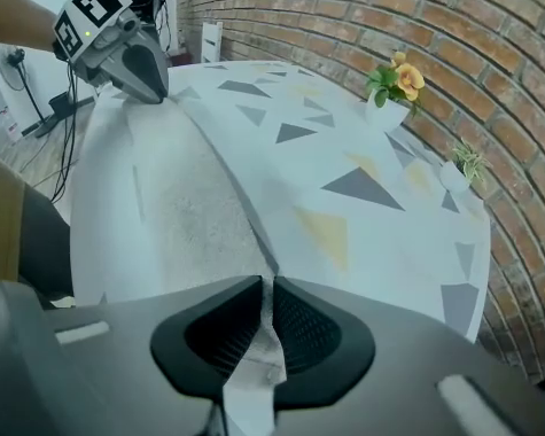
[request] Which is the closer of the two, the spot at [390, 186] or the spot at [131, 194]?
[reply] spot at [131, 194]
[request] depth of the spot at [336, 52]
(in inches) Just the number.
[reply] 13.3
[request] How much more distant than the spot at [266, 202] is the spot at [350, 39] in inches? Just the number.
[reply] 5.0
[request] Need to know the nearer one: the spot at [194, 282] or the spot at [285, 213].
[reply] spot at [194, 282]
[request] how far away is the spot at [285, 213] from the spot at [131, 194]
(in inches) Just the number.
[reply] 6.0
